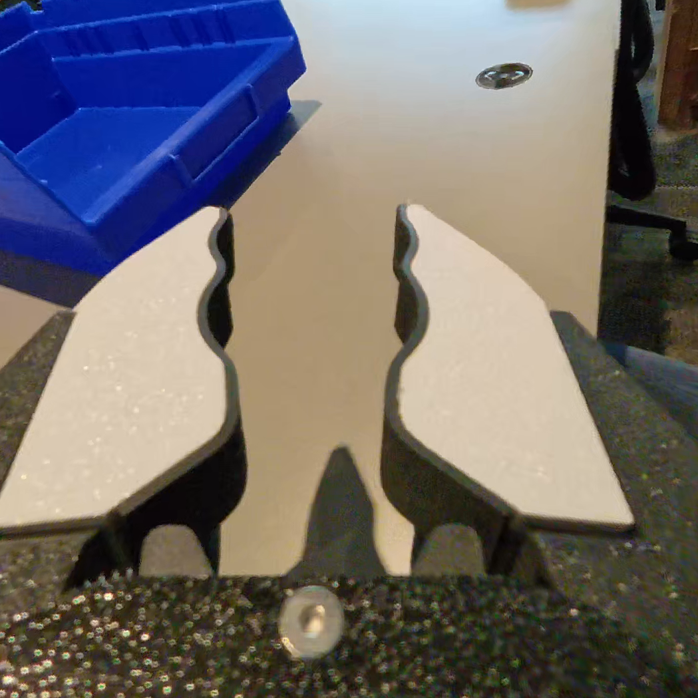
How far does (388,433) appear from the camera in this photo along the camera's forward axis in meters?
0.08

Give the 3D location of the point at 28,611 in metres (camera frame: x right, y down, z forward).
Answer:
(-0.033, 0.025, 0.057)

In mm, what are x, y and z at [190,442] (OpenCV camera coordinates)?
(-21, 11, 73)

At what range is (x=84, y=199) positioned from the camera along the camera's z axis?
0.36 meters

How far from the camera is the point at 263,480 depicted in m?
0.20

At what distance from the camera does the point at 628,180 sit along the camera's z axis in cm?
82.2

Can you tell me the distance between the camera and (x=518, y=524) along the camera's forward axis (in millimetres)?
69

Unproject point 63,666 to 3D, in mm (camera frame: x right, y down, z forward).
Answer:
(-25, 27, 51)

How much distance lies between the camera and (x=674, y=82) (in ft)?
4.49

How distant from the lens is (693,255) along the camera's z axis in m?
1.16

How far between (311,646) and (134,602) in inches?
0.69

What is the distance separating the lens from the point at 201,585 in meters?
0.06

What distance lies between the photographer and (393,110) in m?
0.34
